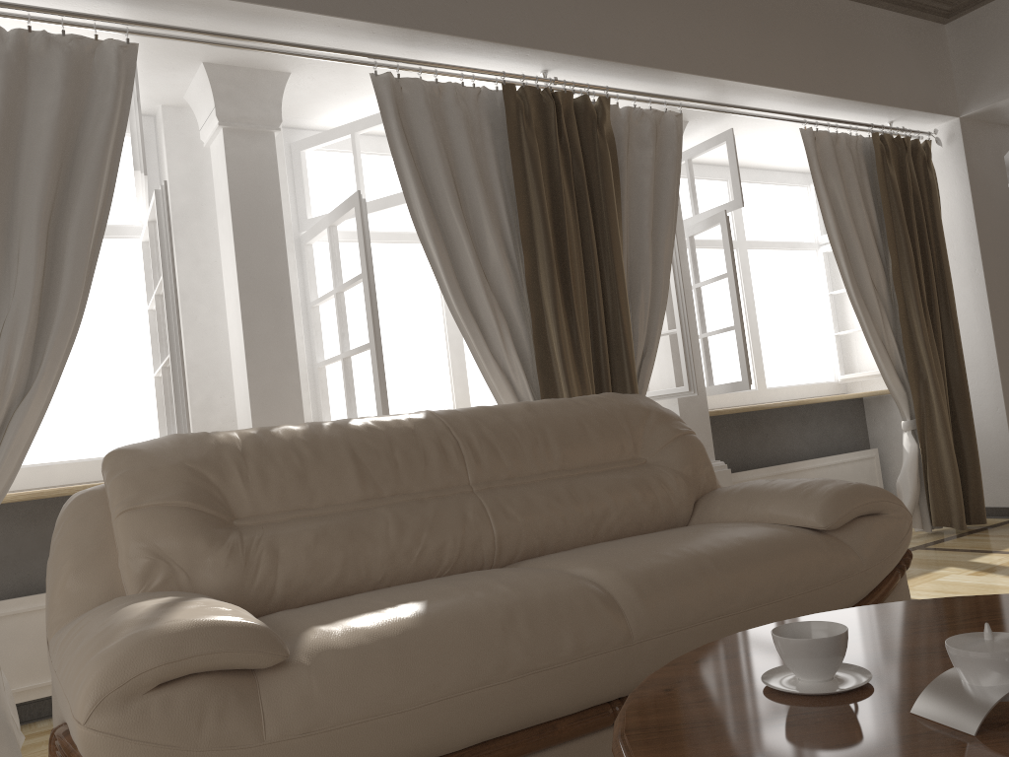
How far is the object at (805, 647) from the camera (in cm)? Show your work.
Edge pixels: (772, 638), (848, 638)
Actual size ~ 10.8 cm
Apparent size = 848 - 772 = 76 px
Focal length ~ 870 px
Depth = focal length * actual size / apparent size = 870 * 10.8 / 76 = 123.6 cm
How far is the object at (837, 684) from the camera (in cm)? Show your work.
Edge pixels: (761, 681), (871, 677)
Actual size ~ 15.6 cm
Apparent size = sqrt((871 - 761)**2 + (681 - 677)**2) = 110 px
Depth = focal length * actual size / apparent size = 870 * 15.6 / 110 = 123.4 cm
